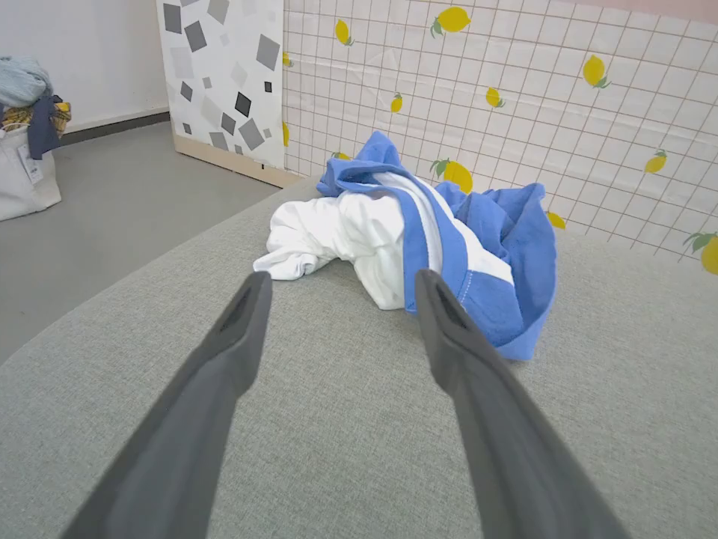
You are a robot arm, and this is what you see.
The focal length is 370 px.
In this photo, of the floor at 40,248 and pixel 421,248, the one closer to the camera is pixel 421,248.
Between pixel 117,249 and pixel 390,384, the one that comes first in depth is pixel 390,384.
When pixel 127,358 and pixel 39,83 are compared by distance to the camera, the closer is pixel 127,358.
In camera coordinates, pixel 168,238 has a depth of 101.3 cm.
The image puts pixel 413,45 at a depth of 88.2 cm.
